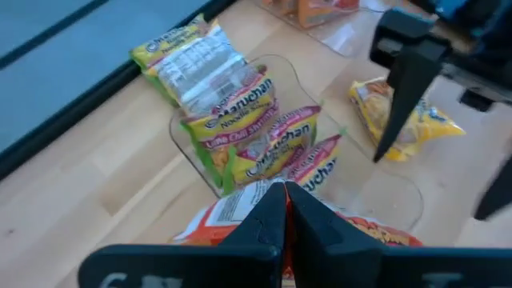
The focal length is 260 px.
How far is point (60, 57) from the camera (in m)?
1.405
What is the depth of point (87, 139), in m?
0.373
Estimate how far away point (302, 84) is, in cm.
44.0
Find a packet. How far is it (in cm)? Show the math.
Location: (274, 151)
Edges: (233, 177), (317, 117)
Apparent size = sqrt((317 - 233)**2 + (177 - 117)**2) = 103 px
Physical size ~ 11.6 cm
Depth = focal length * physical size / apparent size = 260 * 11.6 / 103 = 29.3 cm
